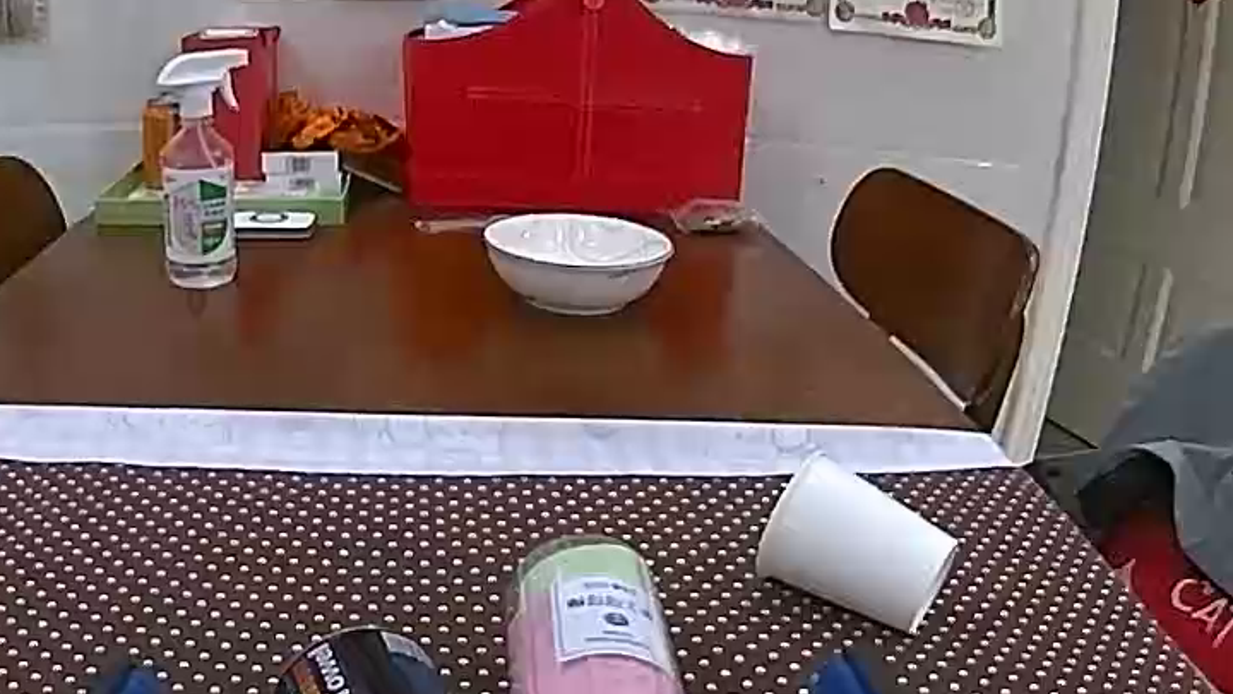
Can you see whether the white paper cup at [846, 545] or the white bowl at [579, 266] is farther from the camera? Reply in plain English. The farther one is the white bowl.
For a 4.4 inches opening, is the white paper cup at [846, 545] narrow enough? True or false? True
Measure how far the white bowl at [579, 266] and the white paper cup at [846, 545] are from each other. [inches] Reply in plain English. approx 16.8 inches
